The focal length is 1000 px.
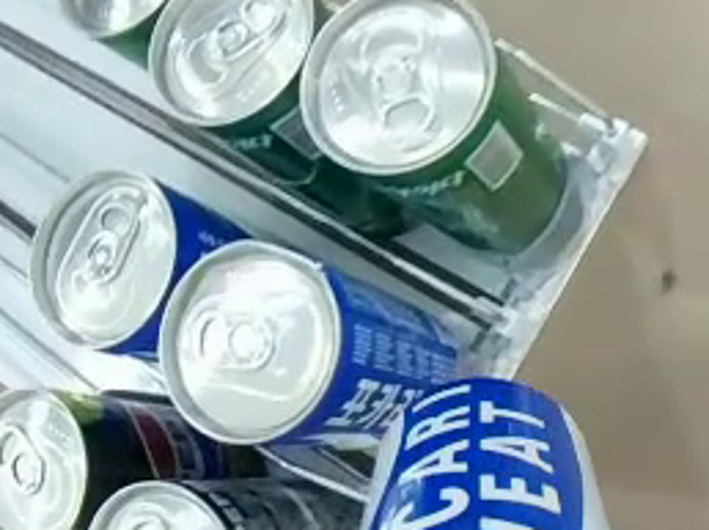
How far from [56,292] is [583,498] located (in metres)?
0.179

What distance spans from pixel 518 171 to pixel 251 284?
8.3 cm

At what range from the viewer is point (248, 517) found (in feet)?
0.900

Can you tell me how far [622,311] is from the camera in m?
0.355

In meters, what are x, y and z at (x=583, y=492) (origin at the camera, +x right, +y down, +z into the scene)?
(0.038, 0.038, 0.160)

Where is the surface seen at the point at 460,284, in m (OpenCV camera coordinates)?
(0.040, 0.007, 0.375)

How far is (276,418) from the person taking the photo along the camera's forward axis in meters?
0.246

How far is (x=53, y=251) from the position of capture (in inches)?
11.17

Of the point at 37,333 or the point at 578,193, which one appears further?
the point at 37,333

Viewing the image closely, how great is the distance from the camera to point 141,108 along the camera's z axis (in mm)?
457

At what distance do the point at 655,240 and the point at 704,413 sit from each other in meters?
0.067

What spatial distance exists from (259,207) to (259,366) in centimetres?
17.5

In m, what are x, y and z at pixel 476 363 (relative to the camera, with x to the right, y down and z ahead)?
(0.045, 0.036, 0.363)

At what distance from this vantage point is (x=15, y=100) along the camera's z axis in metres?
0.488

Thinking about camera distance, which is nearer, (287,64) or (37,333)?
(287,64)

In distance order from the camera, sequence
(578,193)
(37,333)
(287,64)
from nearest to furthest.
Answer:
(287,64), (578,193), (37,333)

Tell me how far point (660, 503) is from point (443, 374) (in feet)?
0.317

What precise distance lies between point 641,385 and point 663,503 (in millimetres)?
44

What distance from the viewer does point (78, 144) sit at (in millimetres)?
464

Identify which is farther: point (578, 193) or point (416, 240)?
point (416, 240)

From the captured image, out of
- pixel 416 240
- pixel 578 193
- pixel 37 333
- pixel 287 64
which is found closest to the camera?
pixel 287 64

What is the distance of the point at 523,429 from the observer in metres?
0.174

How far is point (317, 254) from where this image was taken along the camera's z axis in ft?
1.320
